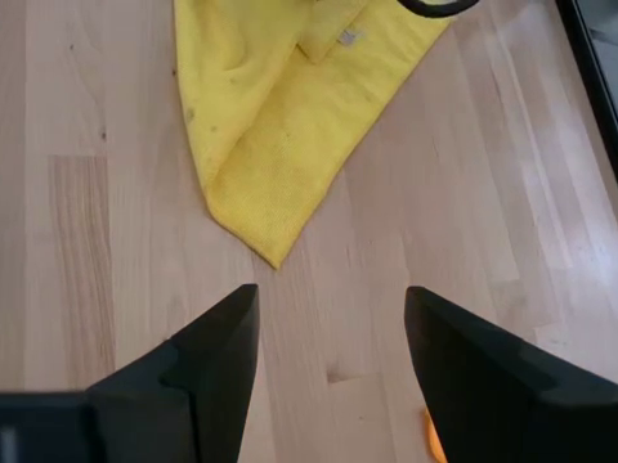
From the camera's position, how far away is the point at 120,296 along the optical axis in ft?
0.846

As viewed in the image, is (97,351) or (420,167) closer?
(97,351)

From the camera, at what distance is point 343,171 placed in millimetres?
361

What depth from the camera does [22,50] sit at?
0.270 m

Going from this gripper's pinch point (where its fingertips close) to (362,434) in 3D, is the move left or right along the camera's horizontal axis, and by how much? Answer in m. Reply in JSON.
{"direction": "right", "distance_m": 0.031}

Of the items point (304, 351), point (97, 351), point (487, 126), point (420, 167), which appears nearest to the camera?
point (97, 351)

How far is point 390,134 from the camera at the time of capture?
0.397m

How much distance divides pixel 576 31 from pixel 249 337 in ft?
2.378

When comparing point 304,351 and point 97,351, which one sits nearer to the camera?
point 97,351

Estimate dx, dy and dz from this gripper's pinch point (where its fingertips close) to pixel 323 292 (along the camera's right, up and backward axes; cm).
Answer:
(0.3, -2.8, -21.2)

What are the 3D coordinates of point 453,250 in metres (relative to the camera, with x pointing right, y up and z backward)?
(0.135, -0.017, -0.393)

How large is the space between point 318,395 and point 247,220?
136 millimetres

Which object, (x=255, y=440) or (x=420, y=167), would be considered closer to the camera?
(x=255, y=440)

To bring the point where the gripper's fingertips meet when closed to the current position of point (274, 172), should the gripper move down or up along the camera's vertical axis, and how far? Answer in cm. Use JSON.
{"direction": "up", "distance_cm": 6.5}

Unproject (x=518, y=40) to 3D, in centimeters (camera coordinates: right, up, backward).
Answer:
(27.2, 24.8, -54.5)

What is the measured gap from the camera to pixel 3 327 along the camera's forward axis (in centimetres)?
22.7

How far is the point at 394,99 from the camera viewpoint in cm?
41.2

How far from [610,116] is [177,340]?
2.239 ft

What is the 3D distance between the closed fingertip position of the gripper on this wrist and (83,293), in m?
0.202

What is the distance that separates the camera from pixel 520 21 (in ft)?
1.843

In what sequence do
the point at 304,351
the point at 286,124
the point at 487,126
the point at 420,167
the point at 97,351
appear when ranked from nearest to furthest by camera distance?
the point at 97,351 < the point at 304,351 < the point at 286,124 < the point at 420,167 < the point at 487,126

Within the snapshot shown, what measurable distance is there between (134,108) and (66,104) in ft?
0.141

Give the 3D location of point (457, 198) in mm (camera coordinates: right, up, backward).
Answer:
(146, 32, -414)

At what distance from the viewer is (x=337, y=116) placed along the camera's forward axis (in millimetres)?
374

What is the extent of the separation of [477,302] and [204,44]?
0.327 metres

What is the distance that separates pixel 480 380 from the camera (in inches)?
2.69

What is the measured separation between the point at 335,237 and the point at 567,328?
279 mm
